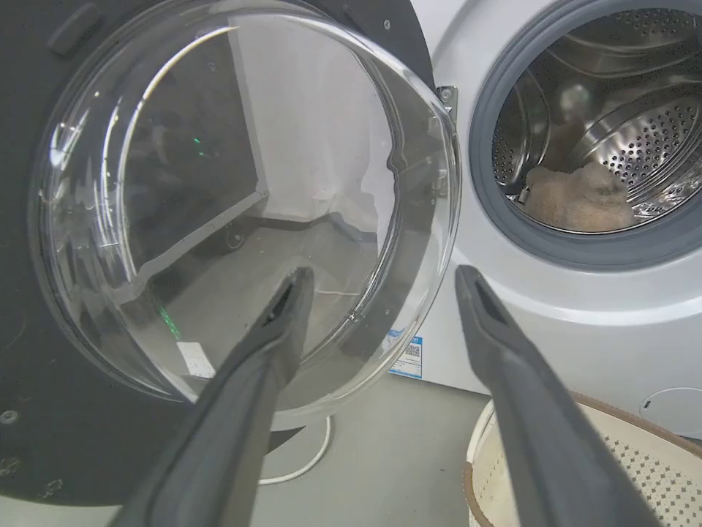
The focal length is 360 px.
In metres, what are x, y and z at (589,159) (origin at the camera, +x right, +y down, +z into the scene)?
(0.497, -0.216, 0.687)

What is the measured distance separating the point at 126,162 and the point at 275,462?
578 millimetres

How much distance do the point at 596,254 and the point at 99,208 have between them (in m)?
0.53

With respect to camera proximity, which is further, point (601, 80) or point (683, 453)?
point (601, 80)

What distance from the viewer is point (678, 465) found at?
408 millimetres

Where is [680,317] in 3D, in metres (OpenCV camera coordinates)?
(0.436, 0.073, 0.423)

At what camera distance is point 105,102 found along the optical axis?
184 millimetres

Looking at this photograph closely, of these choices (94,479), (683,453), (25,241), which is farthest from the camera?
(683,453)

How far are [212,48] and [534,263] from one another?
462 mm

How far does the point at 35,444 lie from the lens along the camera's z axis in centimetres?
21.1

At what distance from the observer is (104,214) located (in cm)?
19.6

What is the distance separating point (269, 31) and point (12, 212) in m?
0.16

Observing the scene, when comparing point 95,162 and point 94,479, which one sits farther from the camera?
point 94,479

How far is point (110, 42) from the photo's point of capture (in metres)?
0.18

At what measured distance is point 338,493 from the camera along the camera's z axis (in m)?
0.57

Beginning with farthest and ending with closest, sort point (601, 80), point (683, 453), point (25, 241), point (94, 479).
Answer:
point (601, 80), point (683, 453), point (94, 479), point (25, 241)

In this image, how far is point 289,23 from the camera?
20.5 cm

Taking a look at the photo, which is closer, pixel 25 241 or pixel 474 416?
pixel 25 241

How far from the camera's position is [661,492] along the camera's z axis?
0.43 m

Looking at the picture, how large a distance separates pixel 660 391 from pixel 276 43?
26.47 inches

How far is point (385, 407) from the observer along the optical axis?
0.69m

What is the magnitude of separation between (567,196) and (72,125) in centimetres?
68.1

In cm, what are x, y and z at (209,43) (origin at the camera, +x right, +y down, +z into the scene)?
(-7.5, -11.7, 19.2)
